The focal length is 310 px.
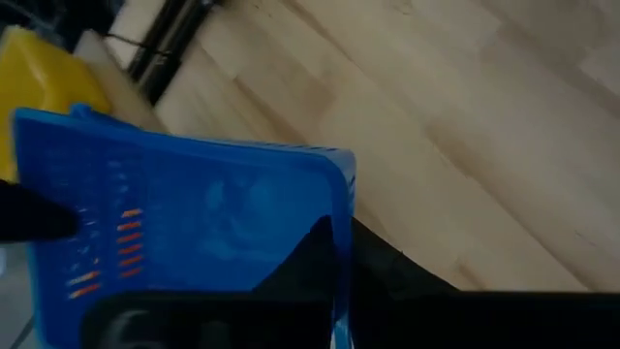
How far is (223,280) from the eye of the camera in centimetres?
16.7

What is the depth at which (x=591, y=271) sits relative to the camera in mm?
298

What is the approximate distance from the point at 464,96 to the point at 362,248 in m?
0.323

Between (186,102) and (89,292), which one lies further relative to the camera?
(186,102)

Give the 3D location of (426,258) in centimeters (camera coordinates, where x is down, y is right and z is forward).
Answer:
(9.4, 13.3, 36.4)

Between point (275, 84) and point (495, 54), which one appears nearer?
point (495, 54)

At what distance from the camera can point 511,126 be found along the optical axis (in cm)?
32.3

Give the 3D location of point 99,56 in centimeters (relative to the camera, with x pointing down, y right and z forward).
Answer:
(-15.4, -27.1, 39.5)

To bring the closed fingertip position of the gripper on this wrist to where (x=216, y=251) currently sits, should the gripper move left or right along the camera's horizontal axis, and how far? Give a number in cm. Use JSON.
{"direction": "left", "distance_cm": 6.1}

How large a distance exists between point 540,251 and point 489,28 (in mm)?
238

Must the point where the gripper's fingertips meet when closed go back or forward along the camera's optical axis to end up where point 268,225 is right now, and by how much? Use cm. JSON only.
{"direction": "forward", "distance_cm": 4.3}

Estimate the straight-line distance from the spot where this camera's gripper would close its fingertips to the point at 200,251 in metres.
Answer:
0.094

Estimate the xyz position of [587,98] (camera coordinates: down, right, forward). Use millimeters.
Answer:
(-75, 262, 295)

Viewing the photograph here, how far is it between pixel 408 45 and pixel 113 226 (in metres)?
0.348

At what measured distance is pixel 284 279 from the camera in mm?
63

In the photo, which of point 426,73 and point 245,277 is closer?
point 245,277

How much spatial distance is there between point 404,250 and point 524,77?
225mm

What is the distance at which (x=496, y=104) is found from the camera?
0.329 metres

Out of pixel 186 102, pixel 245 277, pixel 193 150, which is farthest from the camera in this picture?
pixel 186 102

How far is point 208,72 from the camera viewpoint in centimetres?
50.6

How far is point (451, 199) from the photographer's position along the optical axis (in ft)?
1.150

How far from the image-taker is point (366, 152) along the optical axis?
1.288 ft

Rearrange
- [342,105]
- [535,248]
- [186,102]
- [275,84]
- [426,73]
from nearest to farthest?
1. [535,248]
2. [426,73]
3. [342,105]
4. [275,84]
5. [186,102]

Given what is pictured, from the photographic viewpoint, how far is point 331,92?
1.350 feet

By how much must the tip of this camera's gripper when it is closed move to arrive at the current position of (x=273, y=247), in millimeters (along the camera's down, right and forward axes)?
(15, -29, 44)

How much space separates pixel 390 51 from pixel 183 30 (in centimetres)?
34.6

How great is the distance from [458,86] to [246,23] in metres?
0.317
